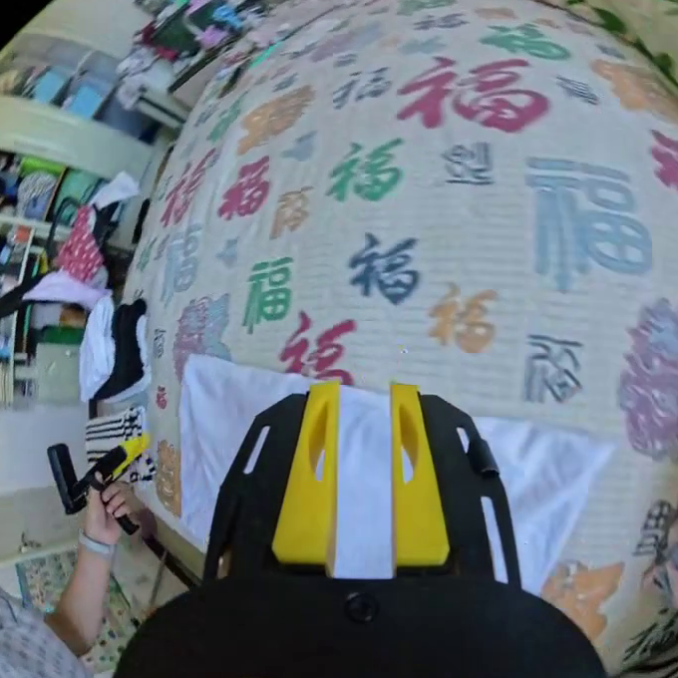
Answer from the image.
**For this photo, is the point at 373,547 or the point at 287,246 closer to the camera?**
The point at 373,547 is nearer the lens.

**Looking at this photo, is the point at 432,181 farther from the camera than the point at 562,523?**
Yes.

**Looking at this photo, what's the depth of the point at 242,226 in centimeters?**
Estimated at 40.7 cm.

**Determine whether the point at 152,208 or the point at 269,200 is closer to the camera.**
I'd say the point at 269,200.

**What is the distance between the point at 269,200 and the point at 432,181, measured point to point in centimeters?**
Around 23.1 cm, point to point.

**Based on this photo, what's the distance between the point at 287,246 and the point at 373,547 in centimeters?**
Straight line: 36.4 cm.

